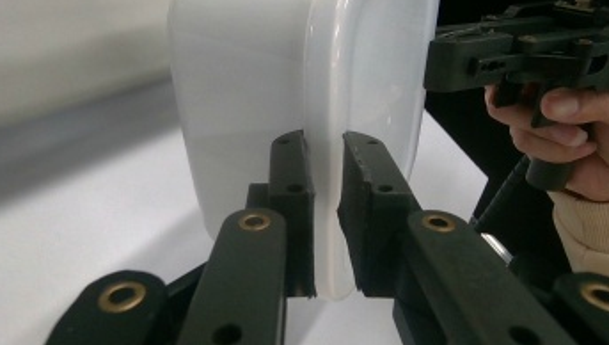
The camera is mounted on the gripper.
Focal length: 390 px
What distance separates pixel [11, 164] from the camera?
212mm

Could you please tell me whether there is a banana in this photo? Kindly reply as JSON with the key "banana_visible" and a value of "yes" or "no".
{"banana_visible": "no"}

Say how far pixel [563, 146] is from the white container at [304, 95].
209mm

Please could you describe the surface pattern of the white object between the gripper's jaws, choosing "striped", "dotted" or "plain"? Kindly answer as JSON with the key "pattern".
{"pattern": "plain"}

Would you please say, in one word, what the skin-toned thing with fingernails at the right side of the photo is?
Hand

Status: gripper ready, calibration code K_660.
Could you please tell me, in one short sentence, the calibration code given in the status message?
The calibration code is K_660.

